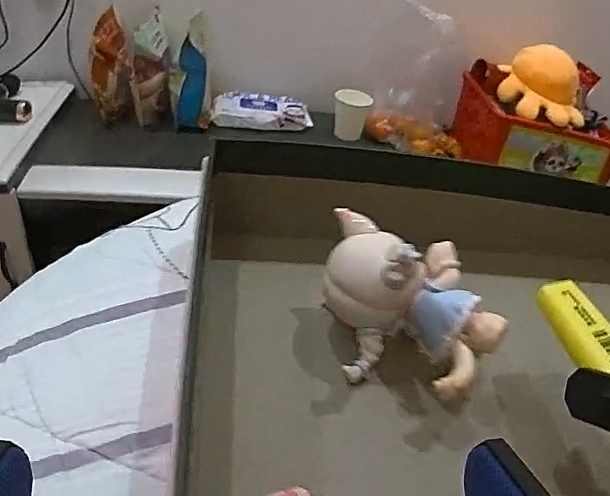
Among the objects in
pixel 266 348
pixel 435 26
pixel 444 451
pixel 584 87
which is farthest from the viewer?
pixel 584 87

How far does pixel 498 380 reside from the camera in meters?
0.22

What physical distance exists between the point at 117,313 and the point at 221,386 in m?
0.06

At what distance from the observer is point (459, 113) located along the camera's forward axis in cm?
108.1

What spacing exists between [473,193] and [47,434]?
8.94 inches

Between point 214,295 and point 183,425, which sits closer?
point 183,425

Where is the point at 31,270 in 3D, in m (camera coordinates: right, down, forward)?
(-0.507, 0.035, 0.882)

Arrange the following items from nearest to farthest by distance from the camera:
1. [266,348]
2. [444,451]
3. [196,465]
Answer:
1. [196,465]
2. [444,451]
3. [266,348]

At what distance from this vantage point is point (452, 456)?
0.19 m

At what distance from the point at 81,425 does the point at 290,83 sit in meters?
1.00

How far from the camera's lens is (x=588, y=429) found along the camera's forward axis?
0.671ft

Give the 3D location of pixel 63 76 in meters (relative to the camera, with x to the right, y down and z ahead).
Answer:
(-0.518, -0.388, 1.022)

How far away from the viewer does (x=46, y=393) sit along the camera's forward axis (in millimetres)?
181

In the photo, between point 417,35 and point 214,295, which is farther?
point 417,35

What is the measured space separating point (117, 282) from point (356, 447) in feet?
0.43

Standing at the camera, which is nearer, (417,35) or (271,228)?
(271,228)

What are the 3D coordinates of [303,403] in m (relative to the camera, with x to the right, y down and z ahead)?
(0.000, 0.060, 0.196)

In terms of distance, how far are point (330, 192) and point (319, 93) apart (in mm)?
899

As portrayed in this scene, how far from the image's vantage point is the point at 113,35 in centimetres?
89.4

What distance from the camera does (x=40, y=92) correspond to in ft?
3.23

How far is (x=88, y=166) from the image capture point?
2.800 ft

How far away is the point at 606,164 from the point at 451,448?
3.249 feet

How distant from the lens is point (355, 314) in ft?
0.67
